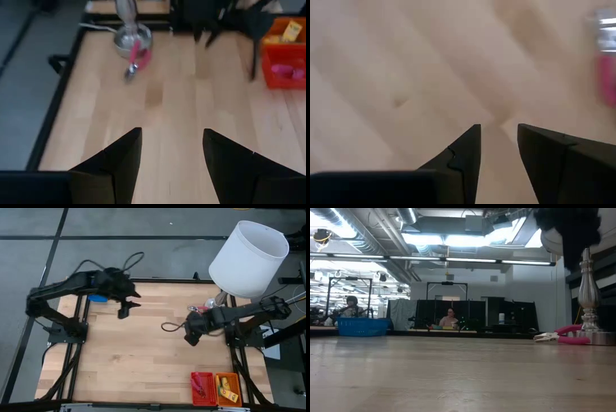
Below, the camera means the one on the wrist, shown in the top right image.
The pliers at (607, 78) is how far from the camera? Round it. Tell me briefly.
Depth: 0.27 m.
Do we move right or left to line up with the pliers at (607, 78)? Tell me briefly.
Going by the photo, right.
